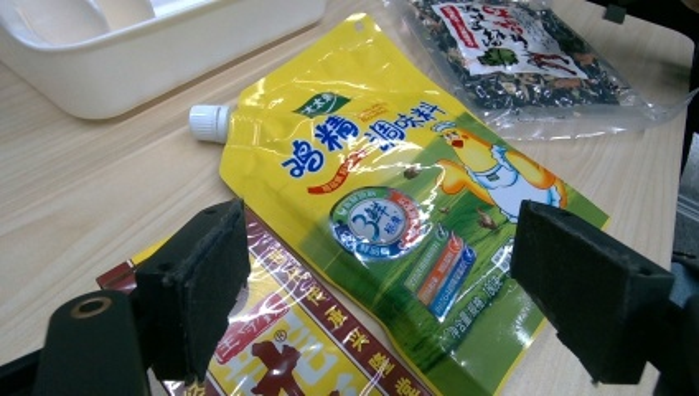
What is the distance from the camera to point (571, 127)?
0.255 meters

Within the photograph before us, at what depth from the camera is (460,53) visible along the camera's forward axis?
0.276 meters

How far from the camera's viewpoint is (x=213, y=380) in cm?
11.0

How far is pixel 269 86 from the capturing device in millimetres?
223

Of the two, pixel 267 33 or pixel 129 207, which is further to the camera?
pixel 267 33

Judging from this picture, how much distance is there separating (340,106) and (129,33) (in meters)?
0.114

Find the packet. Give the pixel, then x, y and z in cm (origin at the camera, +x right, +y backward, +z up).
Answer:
[281, 347], at (-2.3, -11.8, -4.9)

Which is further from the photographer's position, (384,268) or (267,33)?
(267,33)

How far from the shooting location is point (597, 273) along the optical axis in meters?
0.070

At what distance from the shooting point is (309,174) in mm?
181

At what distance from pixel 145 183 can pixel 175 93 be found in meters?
0.077

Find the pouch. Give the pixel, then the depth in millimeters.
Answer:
(396, 205), 167 millimeters

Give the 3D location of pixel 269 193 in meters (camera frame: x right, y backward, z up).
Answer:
(-0.039, -0.174, 0.002)

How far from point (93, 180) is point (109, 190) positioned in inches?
0.46

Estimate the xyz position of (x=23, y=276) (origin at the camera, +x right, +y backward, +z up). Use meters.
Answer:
(-0.135, -0.147, -0.032)

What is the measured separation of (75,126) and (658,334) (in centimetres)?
26.2

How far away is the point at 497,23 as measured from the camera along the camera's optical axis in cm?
31.4

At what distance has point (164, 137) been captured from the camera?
8.06 inches

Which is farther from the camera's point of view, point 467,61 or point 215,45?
point 467,61
